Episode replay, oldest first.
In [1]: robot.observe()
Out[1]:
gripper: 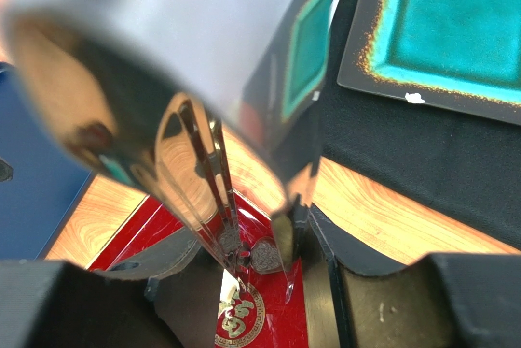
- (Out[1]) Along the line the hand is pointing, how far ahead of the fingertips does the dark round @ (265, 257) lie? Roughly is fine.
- around 27 mm
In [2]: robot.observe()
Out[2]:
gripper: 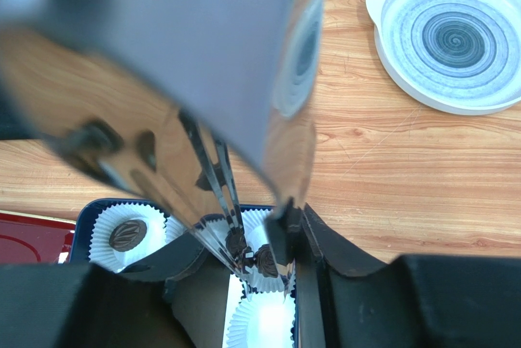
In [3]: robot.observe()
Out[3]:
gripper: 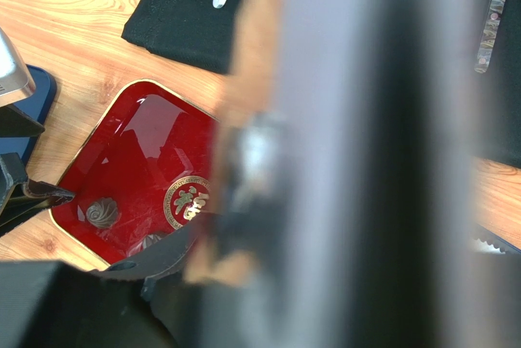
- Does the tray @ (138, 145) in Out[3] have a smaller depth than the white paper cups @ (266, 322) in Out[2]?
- nope
